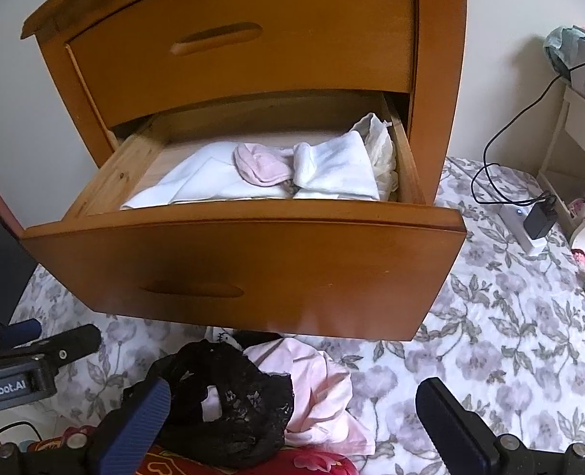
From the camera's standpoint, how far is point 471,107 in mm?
547

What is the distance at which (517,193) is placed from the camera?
538 mm

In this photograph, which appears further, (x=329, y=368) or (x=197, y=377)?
(x=329, y=368)

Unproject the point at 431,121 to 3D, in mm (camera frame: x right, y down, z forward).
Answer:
(145, -130, 274)

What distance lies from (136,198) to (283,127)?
0.249m

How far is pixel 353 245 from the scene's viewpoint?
16.3 centimetres

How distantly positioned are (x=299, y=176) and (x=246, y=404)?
0.217m

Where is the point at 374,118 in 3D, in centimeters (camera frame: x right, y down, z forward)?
(8.3, -12.5, 28.0)

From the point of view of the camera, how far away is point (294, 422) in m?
0.274

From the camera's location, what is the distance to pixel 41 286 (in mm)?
534

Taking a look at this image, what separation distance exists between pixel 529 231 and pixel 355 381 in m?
0.422

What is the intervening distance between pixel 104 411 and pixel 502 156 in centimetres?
100.4

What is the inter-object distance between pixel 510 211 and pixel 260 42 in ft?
1.718

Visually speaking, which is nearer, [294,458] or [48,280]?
[294,458]

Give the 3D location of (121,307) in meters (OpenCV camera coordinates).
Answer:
(-0.191, 0.070, 0.283)

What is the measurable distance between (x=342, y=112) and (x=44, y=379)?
0.445 meters

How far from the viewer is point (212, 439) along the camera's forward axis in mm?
207

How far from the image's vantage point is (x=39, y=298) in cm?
50.6

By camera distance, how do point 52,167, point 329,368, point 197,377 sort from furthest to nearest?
point 52,167, point 329,368, point 197,377

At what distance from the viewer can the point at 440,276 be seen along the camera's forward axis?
0.168 metres

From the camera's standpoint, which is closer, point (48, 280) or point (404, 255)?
point (404, 255)

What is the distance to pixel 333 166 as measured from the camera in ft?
0.844

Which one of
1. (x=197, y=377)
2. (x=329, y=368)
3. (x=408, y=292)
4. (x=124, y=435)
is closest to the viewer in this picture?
(x=124, y=435)
